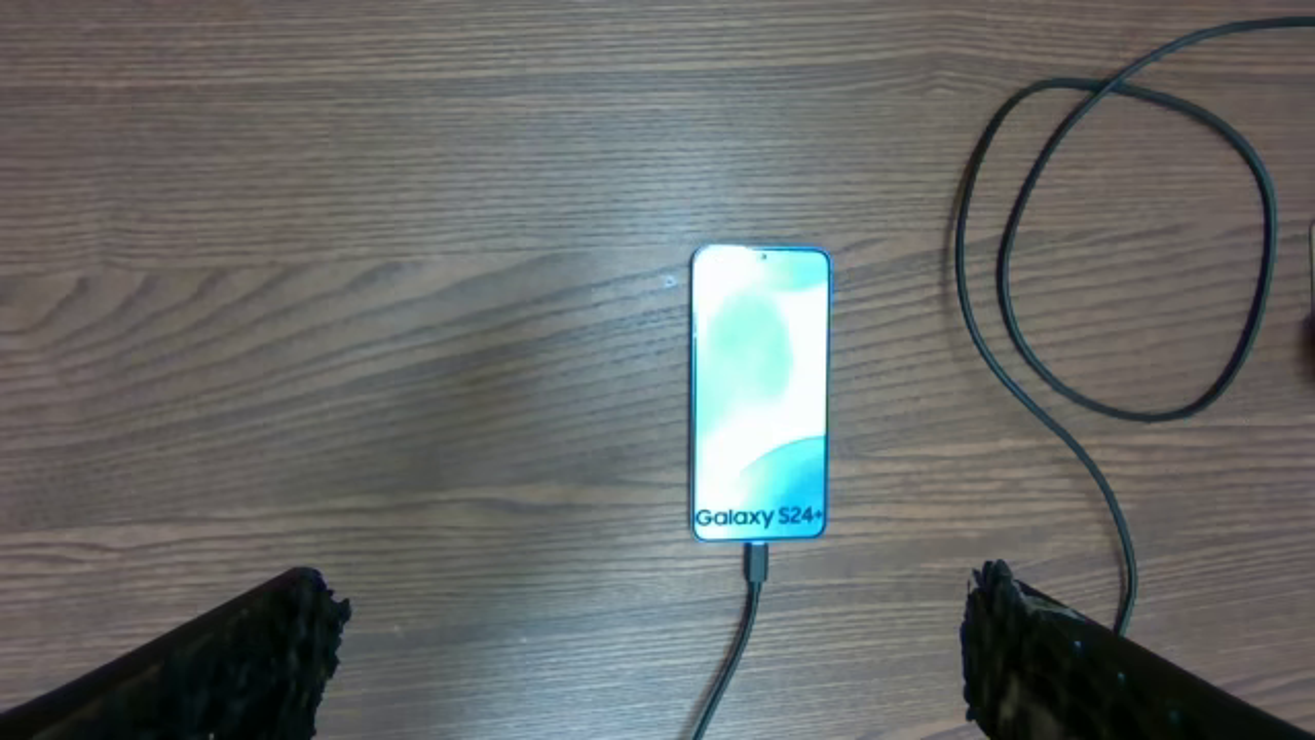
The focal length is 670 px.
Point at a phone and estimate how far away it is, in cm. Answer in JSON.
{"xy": [761, 286], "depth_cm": 35.5}
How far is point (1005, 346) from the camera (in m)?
0.385
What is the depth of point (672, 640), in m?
0.367
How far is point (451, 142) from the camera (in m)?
0.340
